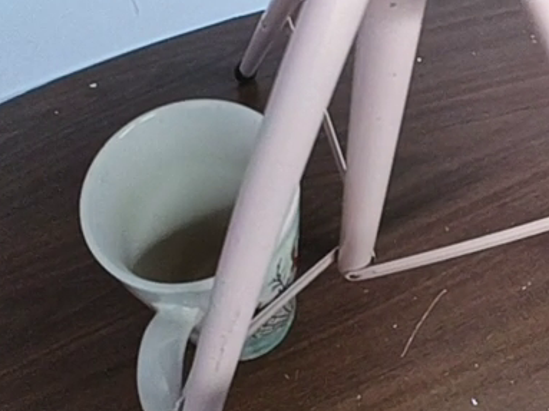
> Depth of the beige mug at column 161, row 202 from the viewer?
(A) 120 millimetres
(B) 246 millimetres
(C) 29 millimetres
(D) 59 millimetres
B
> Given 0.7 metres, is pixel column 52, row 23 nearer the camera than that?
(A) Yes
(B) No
A
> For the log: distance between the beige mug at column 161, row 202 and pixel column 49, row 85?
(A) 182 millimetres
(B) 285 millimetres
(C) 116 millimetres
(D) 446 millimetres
B
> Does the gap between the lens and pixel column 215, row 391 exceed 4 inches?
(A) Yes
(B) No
A
